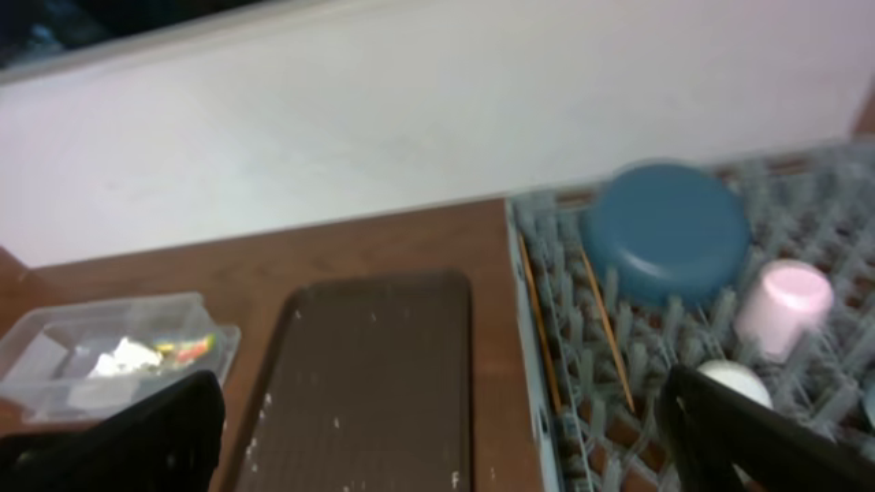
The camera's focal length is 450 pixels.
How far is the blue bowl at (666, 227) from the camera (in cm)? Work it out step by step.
Actual span ≈ 17.6 cm
Edges: (665, 164), (665, 304)
Apparent span = 304 − 164 = 140 px
Distance = focal length × actual span ÷ apparent span = 450 × 17.6 ÷ 140 = 56.6 cm
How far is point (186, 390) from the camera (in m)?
0.083
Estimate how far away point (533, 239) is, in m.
0.672
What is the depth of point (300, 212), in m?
0.847
